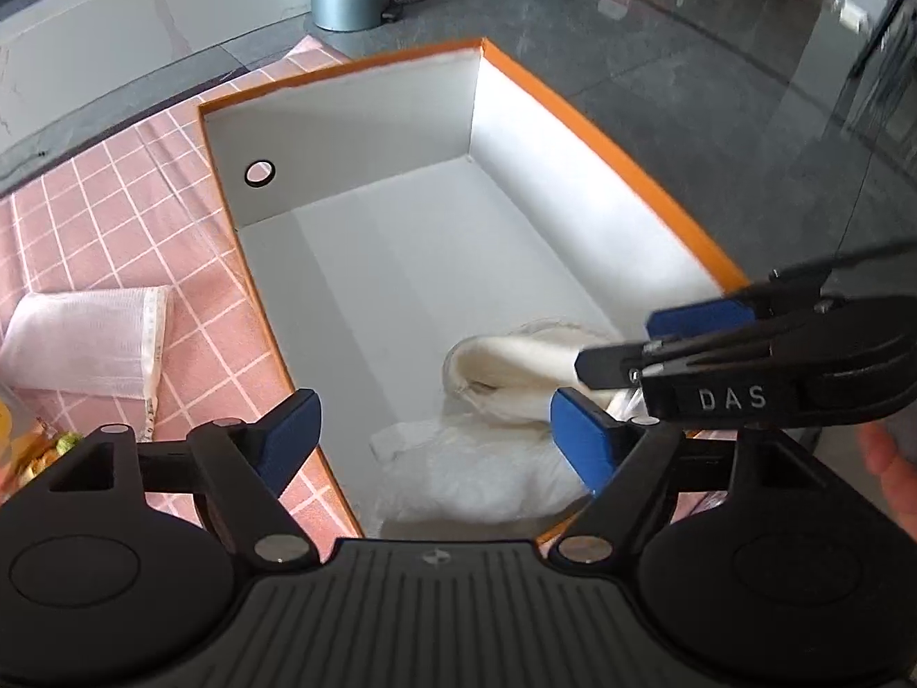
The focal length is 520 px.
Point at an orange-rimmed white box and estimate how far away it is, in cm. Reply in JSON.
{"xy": [415, 201], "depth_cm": 39.9}
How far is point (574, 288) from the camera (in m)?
0.358
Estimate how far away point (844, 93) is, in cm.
167.0
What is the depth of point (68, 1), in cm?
98.2
